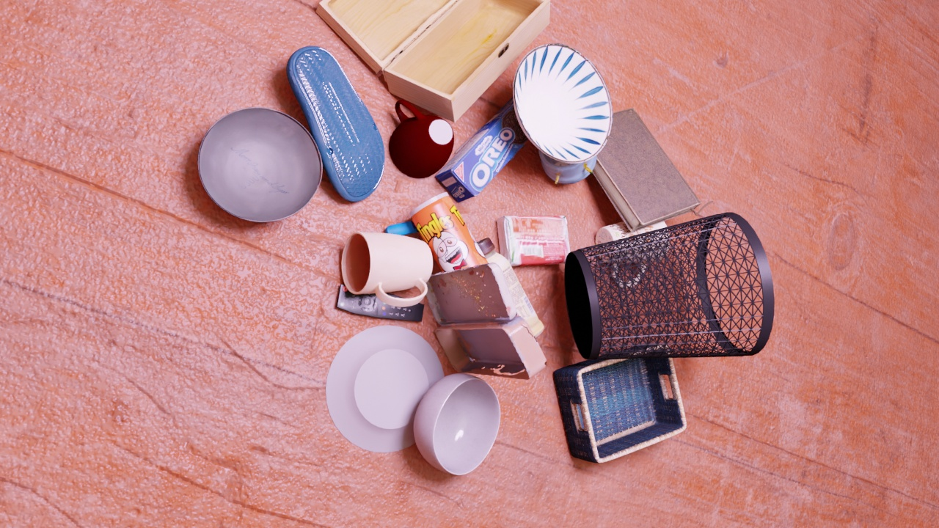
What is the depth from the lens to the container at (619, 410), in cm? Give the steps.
Edge pixels: (562, 421), (680, 393)
True span parallel to the image plane ~ 19.0 cm
Apparent span = sqrt((680 - 562)**2 + (421 - 393)**2) = 121 px
Focal length ~ 670 px
Depth = focal length * true span / apparent span = 670 * 19.0 / 121 = 105.2 cm
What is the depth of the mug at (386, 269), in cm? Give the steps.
Edge pixels: (340, 269), (433, 269)
True span parallel to the image plane ~ 12.4 cm
Apparent span = 433 - 340 = 93 px
Depth = focal length * true span / apparent span = 670 * 12.4 / 93 = 89.3 cm
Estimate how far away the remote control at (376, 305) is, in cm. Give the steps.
Edge pixels: (337, 296), (422, 317)
True span parallel to the image plane ~ 12.2 cm
Apparent span = sqrt((422 - 337)**2 + (317 - 296)**2) = 88 px
Depth = focal length * true span / apparent span = 670 * 12.2 / 88 = 92.9 cm
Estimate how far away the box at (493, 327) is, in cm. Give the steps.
Edge pixels: (435, 330), (541, 330)
True span parallel to the image plane ~ 13.9 cm
Apparent span = 541 - 435 = 106 px
Depth = focal length * true span / apparent span = 670 * 13.9 / 106 = 87.9 cm
